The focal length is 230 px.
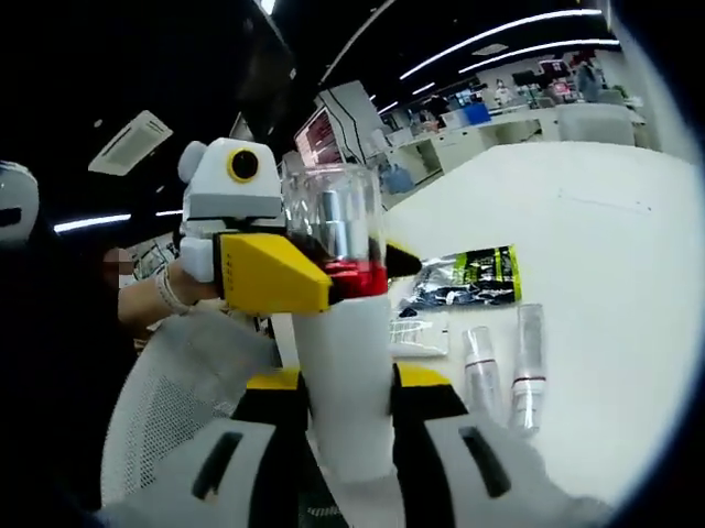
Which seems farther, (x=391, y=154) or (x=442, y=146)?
(x=391, y=154)

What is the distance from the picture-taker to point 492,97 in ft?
10.341

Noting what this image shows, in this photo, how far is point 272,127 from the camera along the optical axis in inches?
26.11

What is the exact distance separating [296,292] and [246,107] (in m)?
0.985

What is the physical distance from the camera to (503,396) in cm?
13.7

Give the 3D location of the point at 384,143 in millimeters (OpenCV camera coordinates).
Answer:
(586, -2004, 3474)

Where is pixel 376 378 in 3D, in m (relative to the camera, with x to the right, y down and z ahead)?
(0.010, 0.044, 0.080)

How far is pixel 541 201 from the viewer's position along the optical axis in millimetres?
326

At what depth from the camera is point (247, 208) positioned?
6.13 inches

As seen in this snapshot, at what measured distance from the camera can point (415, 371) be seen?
0.303 ft

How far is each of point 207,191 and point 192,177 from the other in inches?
0.85

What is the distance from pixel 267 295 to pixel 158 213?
17.078ft

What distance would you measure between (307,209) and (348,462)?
0.114 meters

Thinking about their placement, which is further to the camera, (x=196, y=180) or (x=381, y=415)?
(x=196, y=180)

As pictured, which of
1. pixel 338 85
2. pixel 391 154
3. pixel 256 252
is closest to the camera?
pixel 256 252

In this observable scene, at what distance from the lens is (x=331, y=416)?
79 mm

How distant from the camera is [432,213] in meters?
0.521

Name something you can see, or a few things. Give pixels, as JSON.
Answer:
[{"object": "small clear box", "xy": [420, 329]}, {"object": "table", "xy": [595, 220]}]
